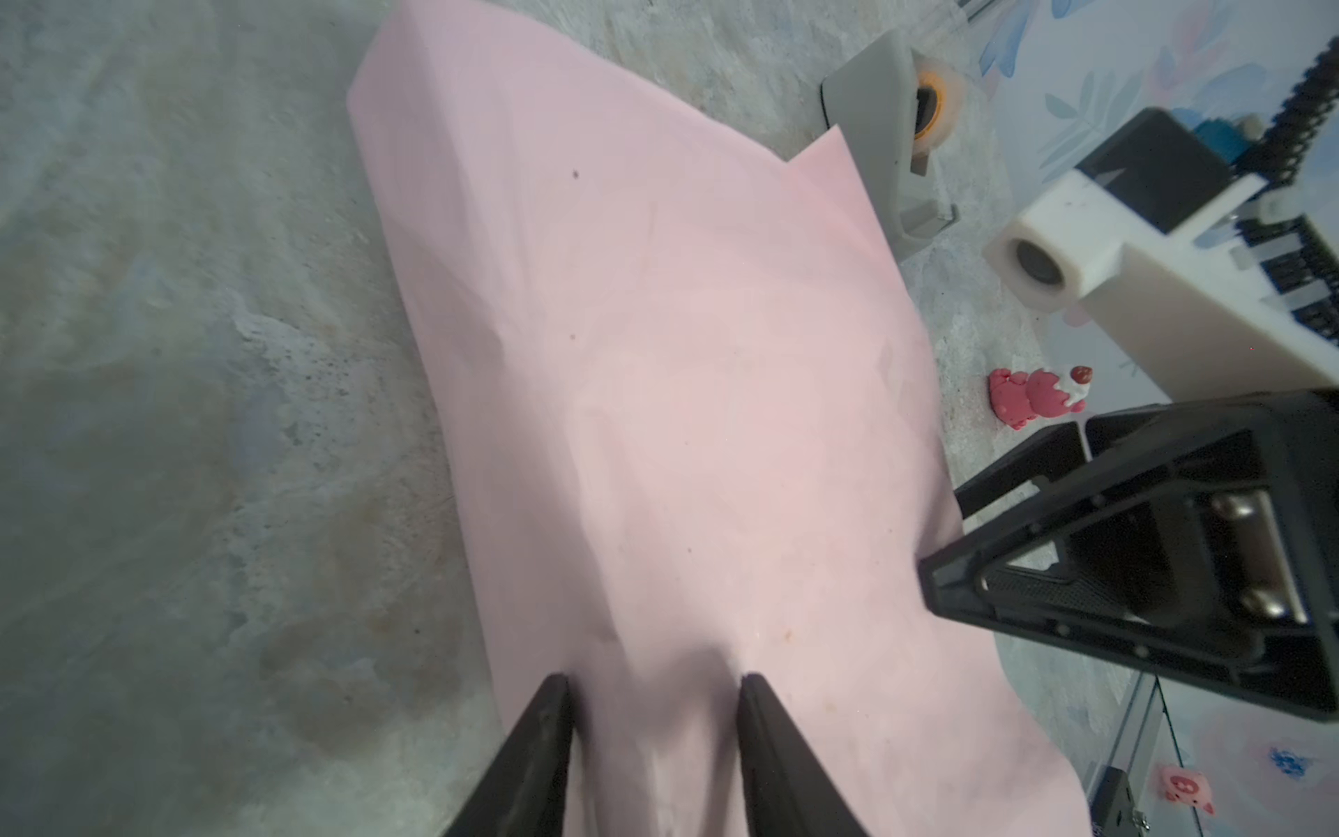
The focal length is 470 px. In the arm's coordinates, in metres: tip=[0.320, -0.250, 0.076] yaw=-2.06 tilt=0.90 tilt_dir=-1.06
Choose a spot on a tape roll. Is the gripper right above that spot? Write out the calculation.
Tape roll: pixel (941, 88)
Spot straight below the gripper: (661, 690)
Error right in the picture ≈ 0.199 m
Error up in the picture ≈ 0.268 m
Picture right, in the arm's axes = (cos(yaw), sin(yaw)) = (cos(-2.06), sin(-2.06)) = (-0.470, -0.883)
Picture up, in the arm's axes = (-sin(yaw), cos(yaw)) = (0.883, -0.470)
Move = error right × picture right + error up × picture up = 0.199 × (-0.470, -0.883) + 0.268 × (0.883, -0.470) = (0.143, -0.302) m
New position = tip + move = (0.320, -0.250) + (0.143, -0.302) = (0.463, -0.552) m
Distance to move = √(0.143² + (-0.302)²) = 0.334 m
Lined up (within 0.02 m)? 0.334 ≥ 0.02, so no
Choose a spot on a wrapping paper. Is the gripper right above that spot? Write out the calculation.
Wrapping paper: pixel (671, 335)
Spot straight below the gripper: (661, 690)
Error right in the picture ≈ -0.004 m
Error up in the picture ≈ 0.068 m
Picture right, in the arm's axes = (cos(yaw), sin(yaw)) = (cos(-2.06), sin(-2.06)) = (-0.470, -0.883)
Picture up, in the arm's axes = (-sin(yaw), cos(yaw)) = (0.883, -0.470)
Move = error right × picture right + error up × picture up = -0.004 × (-0.470, -0.883) + 0.068 × (0.883, -0.470) = (0.062, -0.028) m
New position = tip + move = (0.320, -0.250) + (0.062, -0.028) = (0.382, -0.278) m
Distance to move = √(0.062² + (-0.028)²) = 0.068 m
Lined up (within 0.02 m)? 0.068 ≥ 0.02, so no
